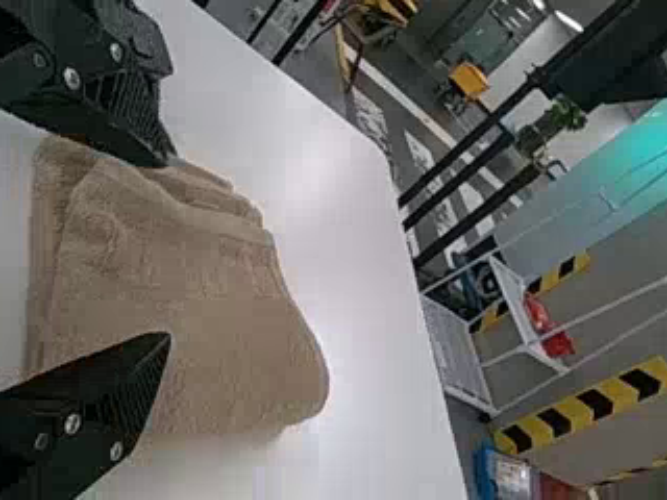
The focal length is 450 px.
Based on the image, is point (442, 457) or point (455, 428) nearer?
point (442, 457)

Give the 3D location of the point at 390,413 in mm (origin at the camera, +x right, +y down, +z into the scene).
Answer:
(52, 150, 414)

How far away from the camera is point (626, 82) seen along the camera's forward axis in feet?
5.817

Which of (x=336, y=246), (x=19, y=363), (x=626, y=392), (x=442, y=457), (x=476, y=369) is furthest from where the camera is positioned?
(x=476, y=369)

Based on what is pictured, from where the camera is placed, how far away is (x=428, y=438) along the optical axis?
426 mm

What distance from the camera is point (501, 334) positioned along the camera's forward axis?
7.598 ft

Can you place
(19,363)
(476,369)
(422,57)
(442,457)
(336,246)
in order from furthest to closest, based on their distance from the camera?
(422,57)
(476,369)
(336,246)
(442,457)
(19,363)

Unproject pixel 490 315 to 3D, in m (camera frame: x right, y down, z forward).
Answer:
(0.843, 0.352, 2.423)

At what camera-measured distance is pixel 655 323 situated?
1757 millimetres

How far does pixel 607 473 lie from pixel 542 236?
123.1cm

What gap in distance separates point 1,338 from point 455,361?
2.109m

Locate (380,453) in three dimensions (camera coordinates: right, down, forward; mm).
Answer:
(39, 168, 374)

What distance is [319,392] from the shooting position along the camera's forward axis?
0.323 metres

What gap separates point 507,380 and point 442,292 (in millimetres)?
649

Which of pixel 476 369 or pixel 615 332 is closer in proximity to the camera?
pixel 615 332

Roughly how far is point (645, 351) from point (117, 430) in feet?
6.870

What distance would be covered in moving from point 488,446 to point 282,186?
5.881ft

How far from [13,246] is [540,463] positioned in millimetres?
2438

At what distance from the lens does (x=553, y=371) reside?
77.84 inches

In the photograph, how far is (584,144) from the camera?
8837 mm

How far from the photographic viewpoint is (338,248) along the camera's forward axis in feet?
1.754

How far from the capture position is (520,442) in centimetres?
202.0

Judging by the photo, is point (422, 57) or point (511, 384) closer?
point (511, 384)
